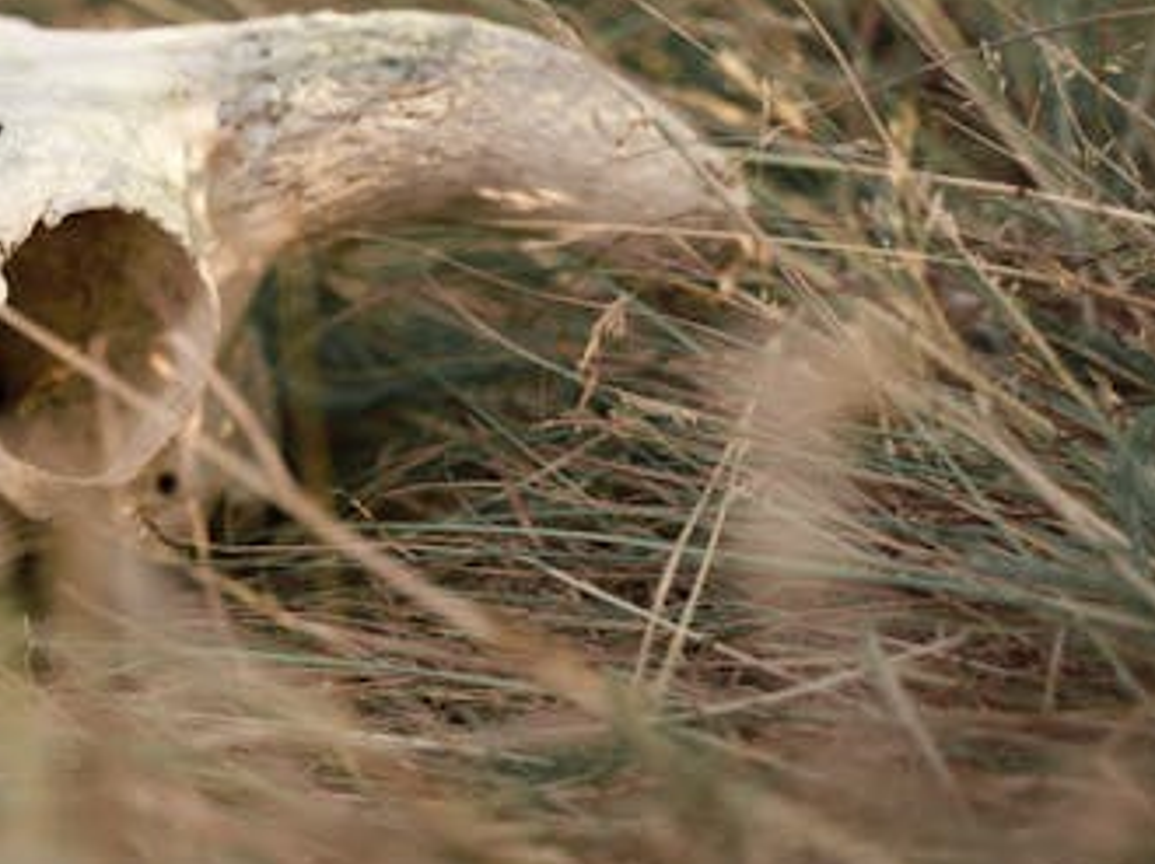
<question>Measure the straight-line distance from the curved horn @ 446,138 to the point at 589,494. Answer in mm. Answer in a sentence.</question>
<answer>The distance of the curved horn @ 446,138 from the point at 589,494 is about 71 mm.</answer>
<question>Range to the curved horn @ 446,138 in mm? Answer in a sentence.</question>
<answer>From the viewpoint of this photo, the curved horn @ 446,138 is 542 mm away.</answer>
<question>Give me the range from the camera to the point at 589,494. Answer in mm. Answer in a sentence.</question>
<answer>The distance from the camera to the point at 589,494 is 510 mm.</answer>
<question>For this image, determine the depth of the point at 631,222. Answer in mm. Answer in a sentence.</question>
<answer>Seen from the camera, the point at 631,222 lies at a depth of 543 mm.</answer>
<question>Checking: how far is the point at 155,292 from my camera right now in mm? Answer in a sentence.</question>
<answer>From the viewpoint of this photo, the point at 155,292 is 527 mm away.</answer>
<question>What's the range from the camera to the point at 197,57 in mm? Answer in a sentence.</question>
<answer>Along the camera's viewing axis, the point at 197,57 is 543 mm out.</answer>
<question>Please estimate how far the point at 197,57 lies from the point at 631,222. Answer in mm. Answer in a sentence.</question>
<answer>The vector from the point at 197,57 to the point at 631,222 has a length of 81 mm.</answer>
